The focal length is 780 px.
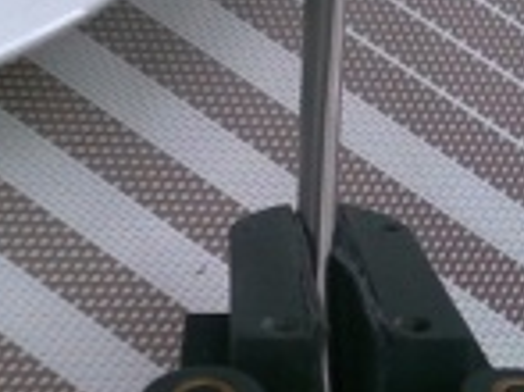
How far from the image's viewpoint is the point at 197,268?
0.145 meters

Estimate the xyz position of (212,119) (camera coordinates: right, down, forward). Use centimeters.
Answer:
(-1.0, -1.5, 15.5)

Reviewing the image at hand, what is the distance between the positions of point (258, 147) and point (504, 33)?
0.205 ft

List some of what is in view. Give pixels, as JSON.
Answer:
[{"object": "thin metal fork", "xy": [322, 12]}]

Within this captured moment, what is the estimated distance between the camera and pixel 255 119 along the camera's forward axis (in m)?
0.157

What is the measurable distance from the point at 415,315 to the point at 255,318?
1.6cm

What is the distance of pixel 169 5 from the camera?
16.2 cm

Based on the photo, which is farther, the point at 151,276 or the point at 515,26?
the point at 515,26

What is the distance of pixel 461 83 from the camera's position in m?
0.167

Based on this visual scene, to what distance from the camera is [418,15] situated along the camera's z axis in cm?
17.1

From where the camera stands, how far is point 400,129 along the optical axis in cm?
16.1

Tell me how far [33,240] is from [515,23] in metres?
0.113

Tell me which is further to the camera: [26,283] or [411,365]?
[26,283]

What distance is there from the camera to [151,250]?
5.69 inches

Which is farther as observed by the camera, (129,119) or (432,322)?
(129,119)

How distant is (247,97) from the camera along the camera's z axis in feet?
0.518

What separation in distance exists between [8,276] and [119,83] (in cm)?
4.4

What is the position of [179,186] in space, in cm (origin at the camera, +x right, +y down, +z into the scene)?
(-1.6, -0.2, 15.0)
